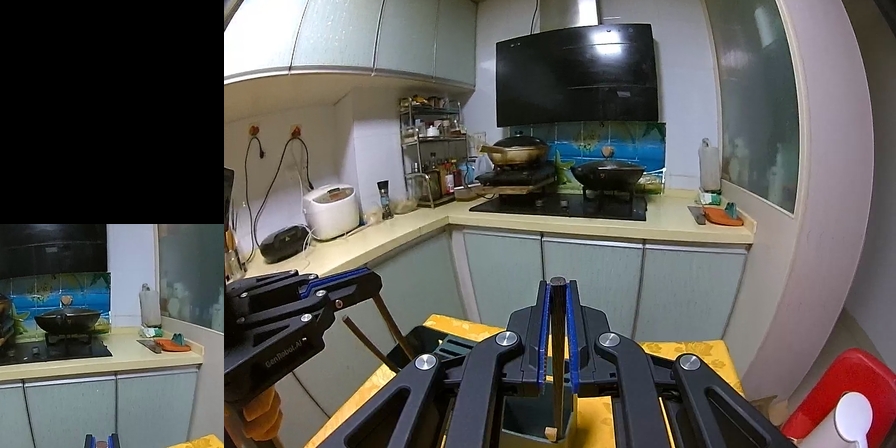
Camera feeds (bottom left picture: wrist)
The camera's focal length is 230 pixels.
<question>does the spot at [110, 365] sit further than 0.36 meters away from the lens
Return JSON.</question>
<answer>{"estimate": true}</answer>
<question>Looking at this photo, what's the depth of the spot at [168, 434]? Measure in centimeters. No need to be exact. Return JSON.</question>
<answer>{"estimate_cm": 101}</answer>
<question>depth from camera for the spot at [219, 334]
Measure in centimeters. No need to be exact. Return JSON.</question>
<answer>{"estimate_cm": 84}</answer>
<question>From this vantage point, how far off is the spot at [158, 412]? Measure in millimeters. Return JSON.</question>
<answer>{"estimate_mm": 967}</answer>
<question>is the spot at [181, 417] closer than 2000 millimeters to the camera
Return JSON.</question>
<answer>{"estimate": true}</answer>
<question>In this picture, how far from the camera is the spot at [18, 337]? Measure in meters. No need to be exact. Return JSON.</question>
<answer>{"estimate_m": 1.26}</answer>
